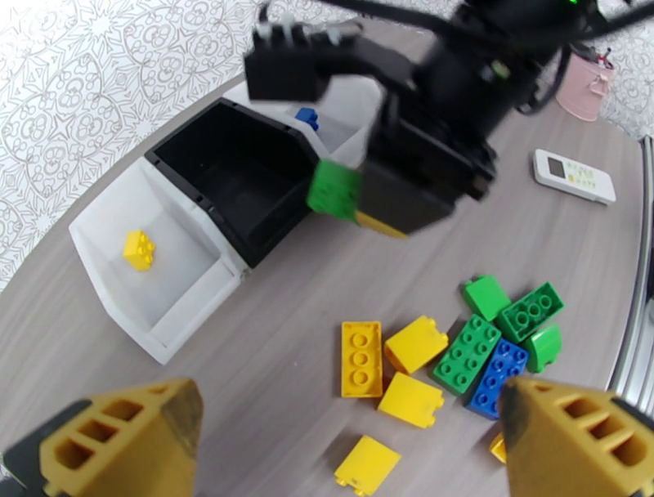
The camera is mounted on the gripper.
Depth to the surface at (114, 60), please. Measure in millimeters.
375 mm.

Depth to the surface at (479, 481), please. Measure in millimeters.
204 mm.

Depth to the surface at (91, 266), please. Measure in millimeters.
249 mm.

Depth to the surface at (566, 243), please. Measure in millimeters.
322 mm.

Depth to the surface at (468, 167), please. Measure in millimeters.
146 mm.

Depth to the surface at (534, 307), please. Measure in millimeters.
265 mm.

